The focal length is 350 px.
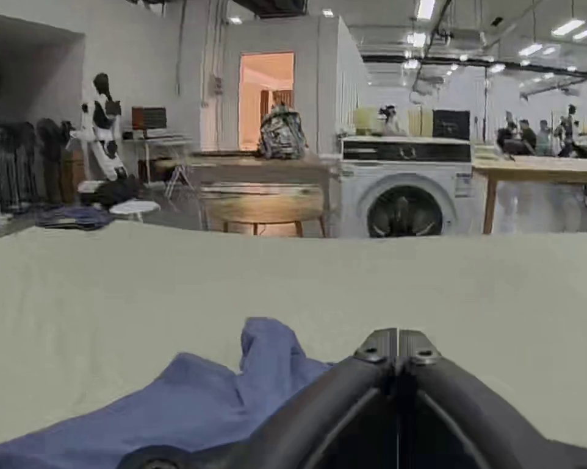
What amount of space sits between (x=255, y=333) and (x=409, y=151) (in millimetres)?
1185

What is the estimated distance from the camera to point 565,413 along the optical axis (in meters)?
0.296

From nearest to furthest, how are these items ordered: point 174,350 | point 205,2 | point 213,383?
point 213,383 → point 174,350 → point 205,2

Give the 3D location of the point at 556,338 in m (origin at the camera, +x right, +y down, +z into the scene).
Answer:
(0.404, 0.188, 0.434)

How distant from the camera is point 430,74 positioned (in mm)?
7140

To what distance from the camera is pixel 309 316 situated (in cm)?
62.4

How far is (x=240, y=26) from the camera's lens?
6.157 meters

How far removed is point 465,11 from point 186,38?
663.5cm

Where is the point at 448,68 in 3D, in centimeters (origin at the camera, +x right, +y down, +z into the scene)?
(351.2, -391.8, 692.1)

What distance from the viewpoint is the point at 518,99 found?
20.859 feet

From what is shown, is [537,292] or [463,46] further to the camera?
[463,46]

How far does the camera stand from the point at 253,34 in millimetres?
6149

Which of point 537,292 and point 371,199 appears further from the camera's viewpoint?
point 371,199

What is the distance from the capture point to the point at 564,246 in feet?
2.590

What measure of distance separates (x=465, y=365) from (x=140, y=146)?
6.039 m

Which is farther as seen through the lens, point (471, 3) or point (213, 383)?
point (471, 3)

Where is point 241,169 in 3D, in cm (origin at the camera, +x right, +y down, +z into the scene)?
(-26.1, -30.9, 170.3)

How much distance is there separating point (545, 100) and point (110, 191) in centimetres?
855.8

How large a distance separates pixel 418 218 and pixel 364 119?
6.339 metres

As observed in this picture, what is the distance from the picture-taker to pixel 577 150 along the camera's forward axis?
190.29 inches

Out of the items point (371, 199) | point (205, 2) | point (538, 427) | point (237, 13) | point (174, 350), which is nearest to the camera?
point (538, 427)

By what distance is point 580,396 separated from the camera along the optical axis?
1.019ft

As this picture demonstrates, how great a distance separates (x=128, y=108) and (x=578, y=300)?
623.4cm
